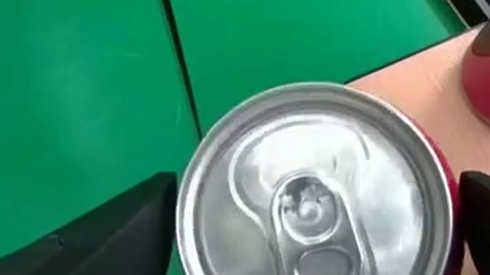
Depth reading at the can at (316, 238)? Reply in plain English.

Depth: 9 centimeters.

